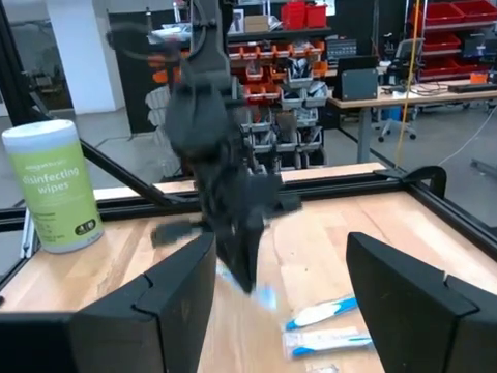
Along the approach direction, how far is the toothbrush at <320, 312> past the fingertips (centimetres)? 22.9
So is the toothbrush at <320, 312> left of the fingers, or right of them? right
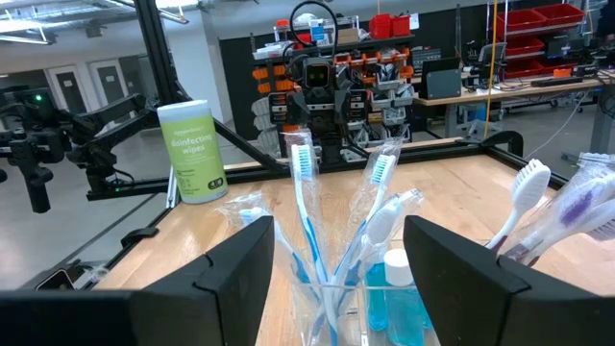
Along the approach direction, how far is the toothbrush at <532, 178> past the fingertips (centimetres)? 7.0
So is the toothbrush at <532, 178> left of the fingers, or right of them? right
